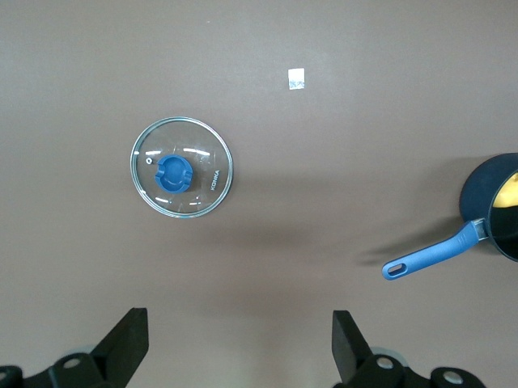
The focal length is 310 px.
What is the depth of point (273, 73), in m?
0.49
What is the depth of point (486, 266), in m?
0.57
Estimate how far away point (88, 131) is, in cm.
51.8
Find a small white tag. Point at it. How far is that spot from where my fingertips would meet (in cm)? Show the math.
Where the fingertips would meet: pixel (241, 315), depth ≈ 16.4 cm
Small white tag: pixel (297, 79), depth ≈ 49.4 cm
Forward = object depth - fingertip depth = 49.4 - 16.4 = 33.0 cm
Right of the fingertips ≈ 6.7 cm
Down from the fingertips ≈ -24.8 cm
Distance = √(forward² + right² + down²) = √(33.0² + 6.7² + (-24.8)²) = 41.8 cm
